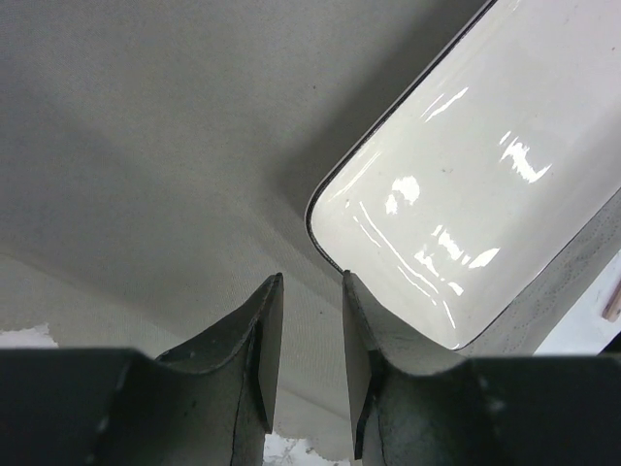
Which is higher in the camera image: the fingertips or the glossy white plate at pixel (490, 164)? the glossy white plate at pixel (490, 164)
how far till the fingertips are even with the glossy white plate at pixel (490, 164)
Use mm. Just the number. 93
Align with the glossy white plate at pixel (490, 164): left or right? right
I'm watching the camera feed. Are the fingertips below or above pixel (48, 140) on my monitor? below
